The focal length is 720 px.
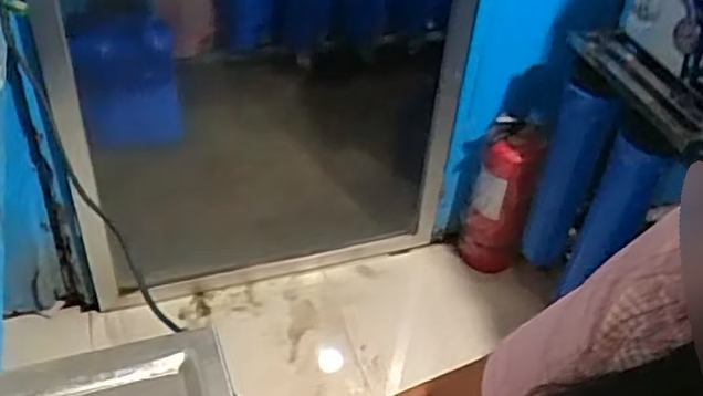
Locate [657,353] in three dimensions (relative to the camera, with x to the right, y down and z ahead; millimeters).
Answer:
(113, 57, 265)

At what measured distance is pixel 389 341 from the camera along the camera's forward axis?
6.144ft

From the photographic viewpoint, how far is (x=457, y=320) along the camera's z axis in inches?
80.91

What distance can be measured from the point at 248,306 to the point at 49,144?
63.9 centimetres

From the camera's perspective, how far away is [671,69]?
138.8cm

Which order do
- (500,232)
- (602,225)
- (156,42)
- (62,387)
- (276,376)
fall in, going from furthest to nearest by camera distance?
(156,42) > (500,232) > (276,376) > (602,225) > (62,387)

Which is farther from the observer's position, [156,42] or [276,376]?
[156,42]

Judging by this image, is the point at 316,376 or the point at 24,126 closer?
the point at 24,126

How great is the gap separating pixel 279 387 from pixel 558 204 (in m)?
0.803

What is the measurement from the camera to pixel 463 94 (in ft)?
5.792

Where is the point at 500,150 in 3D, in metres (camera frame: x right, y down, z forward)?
(0.374, -0.118, 1.811)

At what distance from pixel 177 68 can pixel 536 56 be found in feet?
3.972

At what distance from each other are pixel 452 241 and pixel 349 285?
1.149 ft

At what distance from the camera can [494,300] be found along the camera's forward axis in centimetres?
194.6

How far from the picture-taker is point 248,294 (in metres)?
1.836

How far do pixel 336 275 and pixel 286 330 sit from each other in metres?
0.199

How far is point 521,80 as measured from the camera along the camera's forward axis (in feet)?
5.892

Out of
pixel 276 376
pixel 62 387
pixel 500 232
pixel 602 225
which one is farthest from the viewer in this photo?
pixel 500 232

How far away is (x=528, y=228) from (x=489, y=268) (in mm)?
200

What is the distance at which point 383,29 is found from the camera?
265.9 centimetres

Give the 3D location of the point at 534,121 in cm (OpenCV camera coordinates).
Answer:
(44.4, -18.7, 174.8)

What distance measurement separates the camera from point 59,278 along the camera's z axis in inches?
66.21

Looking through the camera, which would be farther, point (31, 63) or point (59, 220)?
point (59, 220)
